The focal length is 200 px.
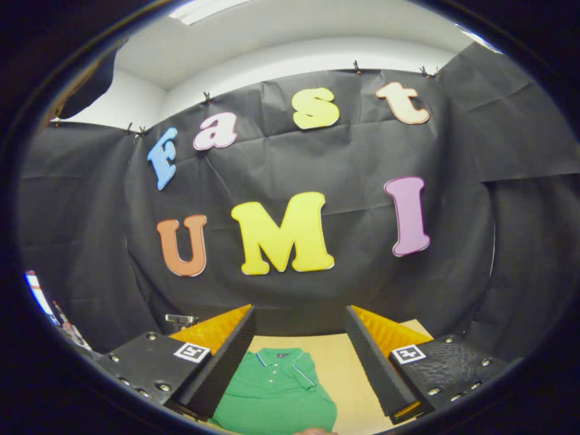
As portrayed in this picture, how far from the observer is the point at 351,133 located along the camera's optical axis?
710 mm

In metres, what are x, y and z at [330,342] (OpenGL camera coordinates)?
(0.150, -0.564, -0.605)

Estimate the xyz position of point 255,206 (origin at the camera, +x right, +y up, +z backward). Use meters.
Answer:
(-0.133, 0.048, -0.731)

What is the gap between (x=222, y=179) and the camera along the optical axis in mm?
778

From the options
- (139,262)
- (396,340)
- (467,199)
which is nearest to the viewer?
(396,340)

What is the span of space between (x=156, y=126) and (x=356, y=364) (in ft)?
5.736

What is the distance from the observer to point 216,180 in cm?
78.7

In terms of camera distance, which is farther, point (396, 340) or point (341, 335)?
point (341, 335)

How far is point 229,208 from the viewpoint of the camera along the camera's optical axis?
0.758 meters

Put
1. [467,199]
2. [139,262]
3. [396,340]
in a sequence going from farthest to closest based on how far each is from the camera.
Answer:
[139,262], [467,199], [396,340]

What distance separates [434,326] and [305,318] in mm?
642

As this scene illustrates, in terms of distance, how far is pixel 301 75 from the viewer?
2.473 ft

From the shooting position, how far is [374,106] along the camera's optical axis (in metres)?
0.697

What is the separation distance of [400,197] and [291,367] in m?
0.800

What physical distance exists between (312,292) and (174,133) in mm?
1167

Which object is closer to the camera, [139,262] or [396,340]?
[396,340]

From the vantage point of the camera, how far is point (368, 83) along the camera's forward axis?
0.713m

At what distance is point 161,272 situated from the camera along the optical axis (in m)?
0.805

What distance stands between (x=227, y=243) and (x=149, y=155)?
33.33 inches

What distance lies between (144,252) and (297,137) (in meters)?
1.004

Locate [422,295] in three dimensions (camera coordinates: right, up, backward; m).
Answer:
(0.550, -0.372, -0.608)

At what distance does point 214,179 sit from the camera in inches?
31.18

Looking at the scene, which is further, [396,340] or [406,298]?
[406,298]
